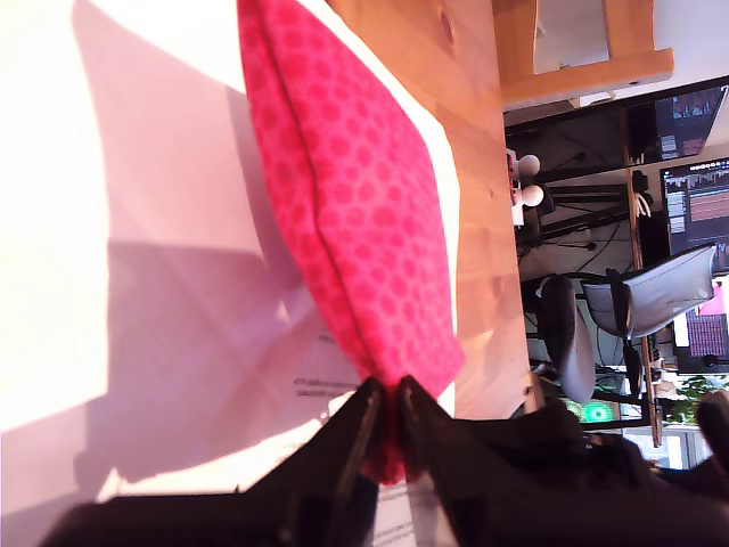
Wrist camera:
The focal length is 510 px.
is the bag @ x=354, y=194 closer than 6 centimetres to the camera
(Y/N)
N.

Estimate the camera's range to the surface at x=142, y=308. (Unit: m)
0.159 metres.

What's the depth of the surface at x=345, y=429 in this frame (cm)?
10.1 centimetres.

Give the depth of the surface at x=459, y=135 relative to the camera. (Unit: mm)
439 millimetres.

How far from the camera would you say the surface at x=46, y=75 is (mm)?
140 millimetres.

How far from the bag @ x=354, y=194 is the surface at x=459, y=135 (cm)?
33.5 centimetres.

